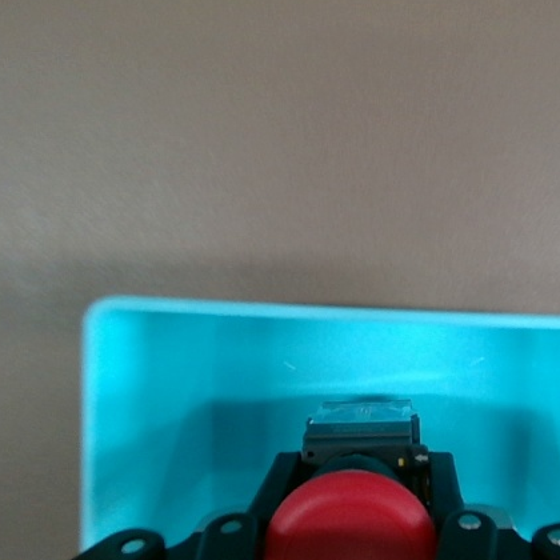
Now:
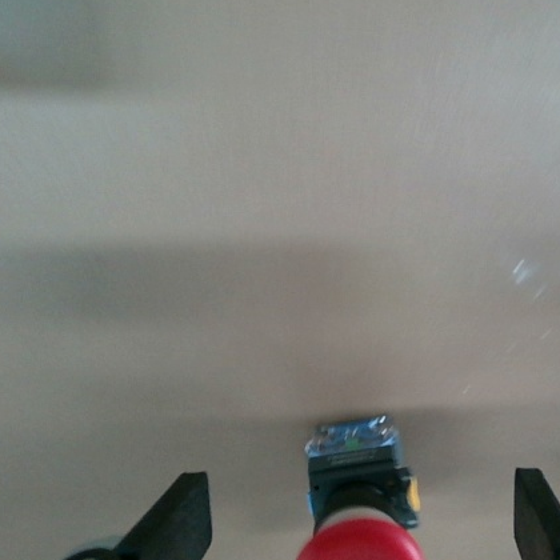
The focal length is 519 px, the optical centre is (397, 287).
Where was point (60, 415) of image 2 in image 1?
out of view
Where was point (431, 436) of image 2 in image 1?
out of view
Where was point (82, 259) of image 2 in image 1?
out of view
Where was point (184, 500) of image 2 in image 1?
on the gripper
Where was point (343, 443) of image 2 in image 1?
moved
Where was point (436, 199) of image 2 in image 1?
out of view
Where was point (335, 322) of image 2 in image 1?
out of view
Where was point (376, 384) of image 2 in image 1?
out of view
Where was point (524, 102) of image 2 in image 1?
out of view
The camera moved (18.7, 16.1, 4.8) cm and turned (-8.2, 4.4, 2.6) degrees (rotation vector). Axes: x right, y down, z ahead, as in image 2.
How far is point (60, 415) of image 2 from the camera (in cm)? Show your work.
In image 1: out of view, so can't triangulate
Estimated depth: about 20.3 cm
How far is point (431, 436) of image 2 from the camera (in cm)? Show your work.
In image 1: out of view, so can't triangulate
Estimated depth: about 21.9 cm
